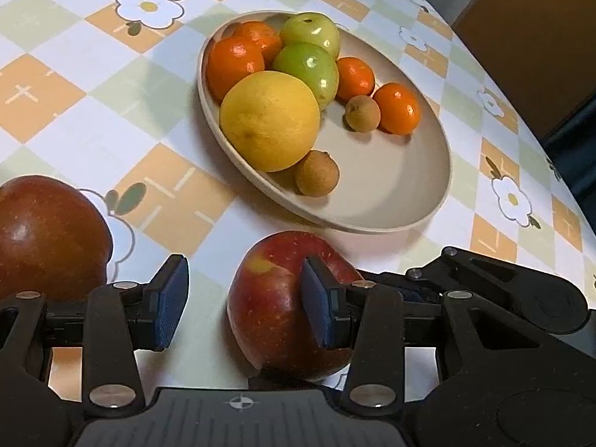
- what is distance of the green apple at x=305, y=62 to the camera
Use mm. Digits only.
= 278
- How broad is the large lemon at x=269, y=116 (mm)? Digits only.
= 55
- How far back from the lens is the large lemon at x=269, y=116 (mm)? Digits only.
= 229
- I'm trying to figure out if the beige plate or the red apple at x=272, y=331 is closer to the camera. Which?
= red apple
